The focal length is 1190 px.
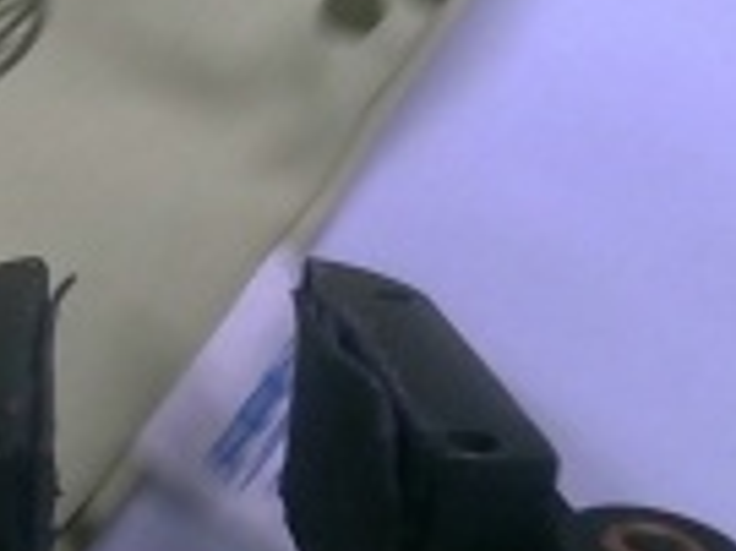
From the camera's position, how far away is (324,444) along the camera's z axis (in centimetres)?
9.4

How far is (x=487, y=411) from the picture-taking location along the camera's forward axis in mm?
83

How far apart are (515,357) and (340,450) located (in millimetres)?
49

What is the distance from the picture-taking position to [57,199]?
12.5cm

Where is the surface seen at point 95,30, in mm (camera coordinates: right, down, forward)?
(-31, -28, 133)

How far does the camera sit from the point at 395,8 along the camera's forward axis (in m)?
0.146

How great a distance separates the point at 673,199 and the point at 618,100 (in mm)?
13

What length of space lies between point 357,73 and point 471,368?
0.057 m

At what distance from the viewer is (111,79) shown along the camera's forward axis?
13.1 centimetres

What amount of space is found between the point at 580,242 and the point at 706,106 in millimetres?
23

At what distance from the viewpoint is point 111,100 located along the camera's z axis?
0.130m

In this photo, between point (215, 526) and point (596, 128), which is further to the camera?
point (596, 128)

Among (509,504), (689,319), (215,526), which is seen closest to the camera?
(509,504)

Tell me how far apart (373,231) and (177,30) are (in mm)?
31

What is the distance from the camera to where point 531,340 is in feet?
0.451

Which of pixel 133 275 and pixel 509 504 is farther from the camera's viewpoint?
pixel 133 275

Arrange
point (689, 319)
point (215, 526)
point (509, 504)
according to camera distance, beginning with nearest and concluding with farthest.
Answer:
1. point (509, 504)
2. point (215, 526)
3. point (689, 319)

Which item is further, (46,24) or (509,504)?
(46,24)

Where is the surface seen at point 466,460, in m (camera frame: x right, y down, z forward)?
(0.006, 0.012, 0.077)

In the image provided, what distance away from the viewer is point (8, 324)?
8.9cm

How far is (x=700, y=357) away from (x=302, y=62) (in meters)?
0.054

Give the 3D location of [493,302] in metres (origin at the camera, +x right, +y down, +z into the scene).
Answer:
(0.013, 0.003, 0.138)

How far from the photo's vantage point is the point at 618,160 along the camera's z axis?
147 millimetres
